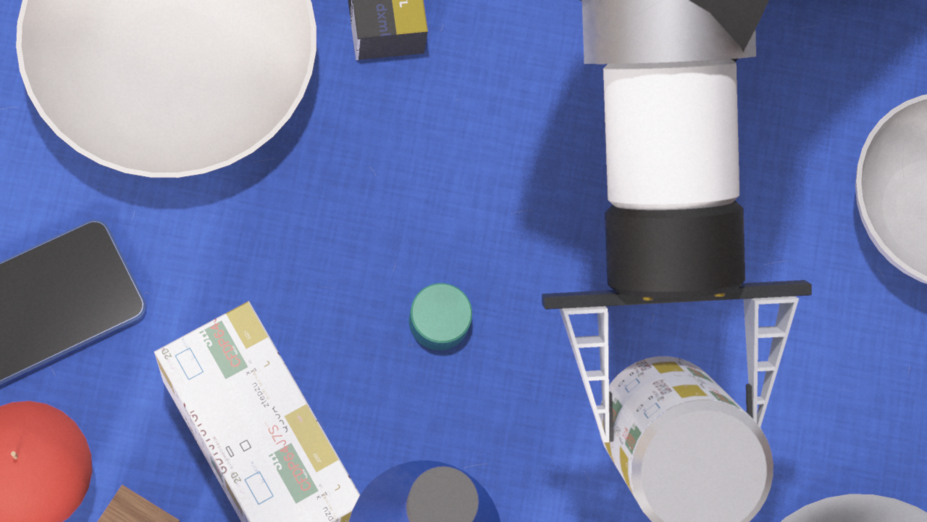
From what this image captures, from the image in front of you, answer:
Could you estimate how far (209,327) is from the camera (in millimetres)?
1048

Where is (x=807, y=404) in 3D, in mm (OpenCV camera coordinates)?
(209, 87, 1149)

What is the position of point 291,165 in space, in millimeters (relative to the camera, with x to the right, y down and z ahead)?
(-106, -59, 1162)

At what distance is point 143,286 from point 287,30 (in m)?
0.180

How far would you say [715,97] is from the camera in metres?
0.876

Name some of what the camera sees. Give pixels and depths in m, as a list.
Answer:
- bowl (166, 77): 1.166 m

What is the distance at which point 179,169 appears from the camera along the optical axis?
111.9 cm

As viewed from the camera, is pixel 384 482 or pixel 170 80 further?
pixel 170 80

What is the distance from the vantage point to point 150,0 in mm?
1178

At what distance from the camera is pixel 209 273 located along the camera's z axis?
1.138 meters

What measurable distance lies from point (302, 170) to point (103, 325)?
0.154m

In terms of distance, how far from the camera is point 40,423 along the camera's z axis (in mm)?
1042

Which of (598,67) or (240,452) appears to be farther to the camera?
(598,67)

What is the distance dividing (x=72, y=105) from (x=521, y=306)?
29.7 centimetres

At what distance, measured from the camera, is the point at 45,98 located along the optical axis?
3.688ft

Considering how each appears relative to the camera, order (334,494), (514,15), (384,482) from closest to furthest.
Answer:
(384,482), (334,494), (514,15)

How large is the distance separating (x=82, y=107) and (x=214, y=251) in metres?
0.118

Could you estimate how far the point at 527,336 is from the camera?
114.5 cm
